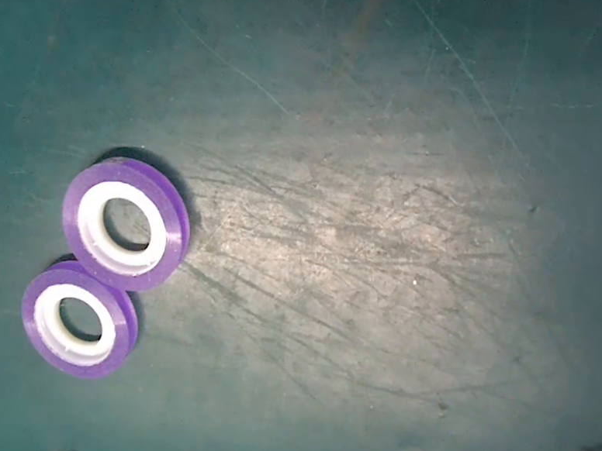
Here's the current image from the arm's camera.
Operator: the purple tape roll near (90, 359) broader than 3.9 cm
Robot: Yes
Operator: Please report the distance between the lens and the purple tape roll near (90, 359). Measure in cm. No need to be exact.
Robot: The camera is 24 cm from the purple tape roll near (90, 359).
